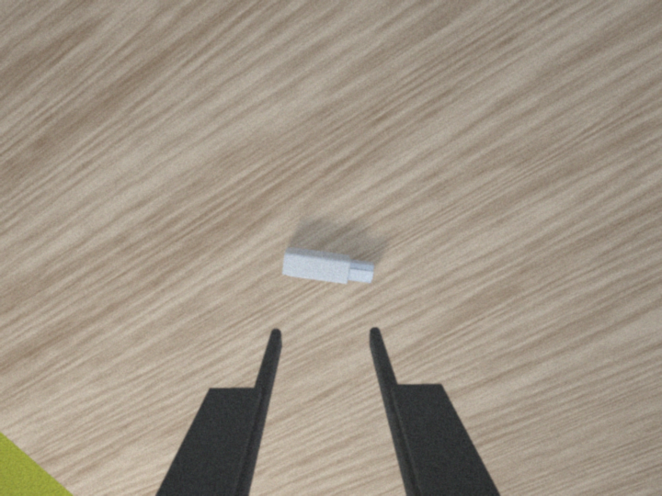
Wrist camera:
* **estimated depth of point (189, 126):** 7 inches
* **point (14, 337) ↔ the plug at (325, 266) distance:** 9 inches
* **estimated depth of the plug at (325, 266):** 8 inches
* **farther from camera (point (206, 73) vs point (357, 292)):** point (357, 292)
